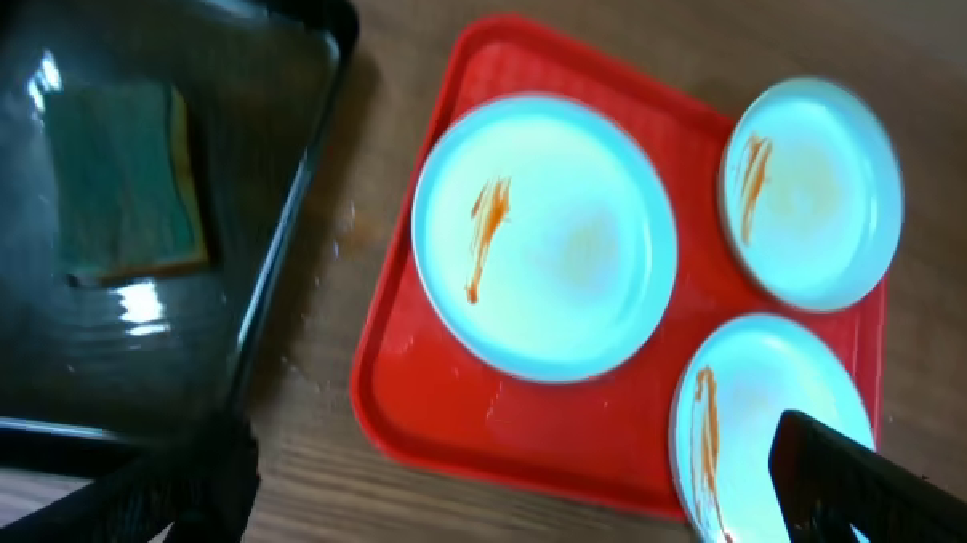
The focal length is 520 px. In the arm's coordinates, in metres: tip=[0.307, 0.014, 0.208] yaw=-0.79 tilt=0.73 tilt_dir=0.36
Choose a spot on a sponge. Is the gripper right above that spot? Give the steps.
Sponge: at (124, 183)
Going straight down, the gripper lands at: (380, 383)
Error right in the picture ≈ -0.128 m
Error up in the picture ≈ 0.094 m
Picture right, in the arm's axes = (cos(yaw), sin(yaw)) = (cos(-0.79), sin(-0.79)) = (0.704, -0.710)
Picture up, in the arm's axes = (-sin(yaw), cos(yaw)) = (0.710, 0.704)
Move = error right · picture right + error up · picture up = -0.128 · (0.704, -0.710) + 0.094 · (0.710, 0.704) = (-0.023, 0.157) m
Target = tip + move = (0.307, 0.014) + (-0.023, 0.157) = (0.284, 0.171) m
Length of the move = √((-0.023)² + 0.157²) = 0.159 m
Lined up (within 0.02 m)? 0.159 ≥ 0.02, so no
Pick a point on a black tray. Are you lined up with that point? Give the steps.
Black tray: at (308, 191)
Going straight down, the gripper lands at: (380, 383)
Error right in the picture ≈ -0.047 m
Error up in the picture ≈ 0.109 m
Picture right, in the arm's axes = (cos(yaw), sin(yaw)) = (cos(-0.79), sin(-0.79)) = (0.704, -0.710)
Picture up, in the arm's axes = (-sin(yaw), cos(yaw)) = (0.710, 0.704)
Move = error right · picture right + error up · picture up = -0.047 · (0.704, -0.710) + 0.109 · (0.710, 0.704) = (0.044, 0.110) m
Target = tip + move = (0.307, 0.014) + (0.044, 0.110) = (0.351, 0.124) m
Length of the move = √(0.044² + 0.110²) = 0.118 m
Lined up (within 0.02 m)? 0.118 ≥ 0.02, so no
